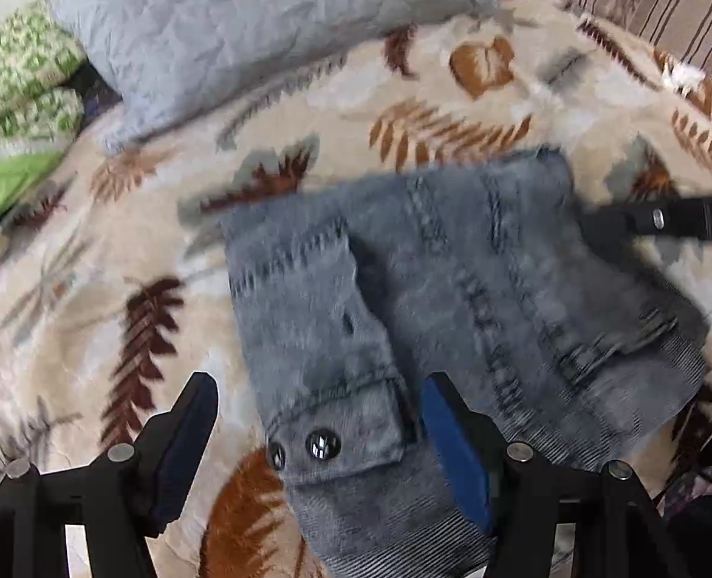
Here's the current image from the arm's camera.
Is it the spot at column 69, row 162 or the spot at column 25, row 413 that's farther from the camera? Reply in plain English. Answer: I think the spot at column 69, row 162.
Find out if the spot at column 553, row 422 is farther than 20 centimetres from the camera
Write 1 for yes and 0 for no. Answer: 0
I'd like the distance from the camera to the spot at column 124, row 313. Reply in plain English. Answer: I'd say 25.7 centimetres.
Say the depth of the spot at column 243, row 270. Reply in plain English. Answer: It's about 20.9 centimetres away.
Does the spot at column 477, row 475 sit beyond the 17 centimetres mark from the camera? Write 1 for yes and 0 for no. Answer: 0
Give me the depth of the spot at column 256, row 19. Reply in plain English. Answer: Around 38.4 centimetres.
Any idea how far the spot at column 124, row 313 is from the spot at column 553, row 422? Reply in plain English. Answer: It's about 29.8 centimetres.
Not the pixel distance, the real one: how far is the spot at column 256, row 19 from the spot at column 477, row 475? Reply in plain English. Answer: Roughly 52.6 centimetres in a straight line.
